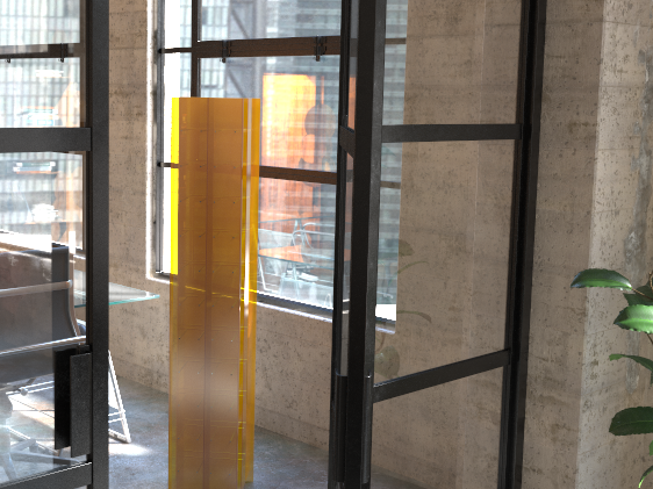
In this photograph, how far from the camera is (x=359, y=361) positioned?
2080 mm

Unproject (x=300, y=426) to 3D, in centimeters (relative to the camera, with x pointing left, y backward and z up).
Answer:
(13, -499, -88)

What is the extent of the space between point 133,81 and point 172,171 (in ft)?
6.09

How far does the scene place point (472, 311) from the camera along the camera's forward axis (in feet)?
11.0

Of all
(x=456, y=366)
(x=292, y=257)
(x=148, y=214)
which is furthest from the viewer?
(x=148, y=214)

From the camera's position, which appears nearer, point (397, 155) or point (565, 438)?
point (397, 155)

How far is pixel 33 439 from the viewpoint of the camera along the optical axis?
2201 millimetres

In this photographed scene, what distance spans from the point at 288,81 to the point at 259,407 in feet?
5.33

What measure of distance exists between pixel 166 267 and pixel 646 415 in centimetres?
317

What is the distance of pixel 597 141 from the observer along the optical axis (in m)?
3.32

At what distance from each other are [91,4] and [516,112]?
1.66 meters

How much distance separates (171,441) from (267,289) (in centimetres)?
121

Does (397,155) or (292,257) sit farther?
(292,257)

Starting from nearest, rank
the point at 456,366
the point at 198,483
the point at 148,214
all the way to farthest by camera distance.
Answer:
the point at 456,366 < the point at 198,483 < the point at 148,214

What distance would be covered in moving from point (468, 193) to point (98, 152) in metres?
1.40

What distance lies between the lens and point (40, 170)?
2.13 m

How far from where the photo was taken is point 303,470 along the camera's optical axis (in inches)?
181

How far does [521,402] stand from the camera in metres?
3.56

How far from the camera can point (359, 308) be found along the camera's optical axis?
207 cm

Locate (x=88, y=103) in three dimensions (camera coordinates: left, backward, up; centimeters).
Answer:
(52, -220, 31)

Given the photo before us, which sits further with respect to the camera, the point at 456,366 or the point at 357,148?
the point at 456,366

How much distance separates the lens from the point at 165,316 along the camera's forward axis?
5.65 metres

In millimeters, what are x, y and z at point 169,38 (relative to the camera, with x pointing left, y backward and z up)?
(857, -5547, 1120)
